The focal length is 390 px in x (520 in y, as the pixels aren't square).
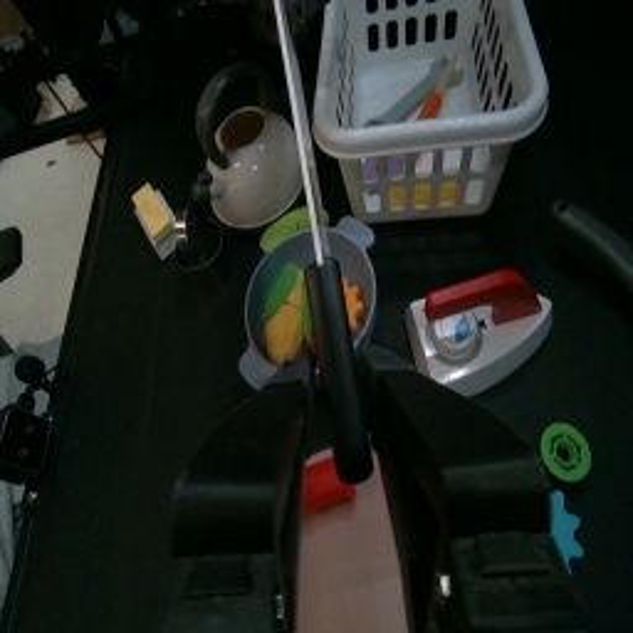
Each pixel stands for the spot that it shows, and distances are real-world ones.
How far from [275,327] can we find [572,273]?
28.3 cm

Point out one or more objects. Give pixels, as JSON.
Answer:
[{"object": "white basket", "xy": [441, 100]}, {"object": "cleaver", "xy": [317, 223]}]

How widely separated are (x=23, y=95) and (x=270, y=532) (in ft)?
2.43

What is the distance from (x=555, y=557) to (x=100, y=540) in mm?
375

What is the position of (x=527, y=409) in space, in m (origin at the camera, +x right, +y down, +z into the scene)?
(0.173, 0.059, 0.318)

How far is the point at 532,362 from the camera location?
33.4cm

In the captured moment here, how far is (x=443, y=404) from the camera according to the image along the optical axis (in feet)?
0.31

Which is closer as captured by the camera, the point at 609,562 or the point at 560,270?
the point at 609,562

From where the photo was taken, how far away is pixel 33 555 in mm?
341

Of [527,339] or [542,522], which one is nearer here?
[542,522]

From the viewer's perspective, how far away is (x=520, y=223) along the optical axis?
399mm

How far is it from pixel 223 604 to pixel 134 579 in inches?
12.44

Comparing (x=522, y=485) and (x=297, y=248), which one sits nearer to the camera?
(x=522, y=485)

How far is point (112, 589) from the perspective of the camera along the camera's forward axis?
319mm

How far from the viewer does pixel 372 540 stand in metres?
0.30

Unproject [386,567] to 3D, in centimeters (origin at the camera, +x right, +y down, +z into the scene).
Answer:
(5.2, 14.4, 29.3)

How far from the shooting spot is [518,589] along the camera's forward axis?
0.07 metres

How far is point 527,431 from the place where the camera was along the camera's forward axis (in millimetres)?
312
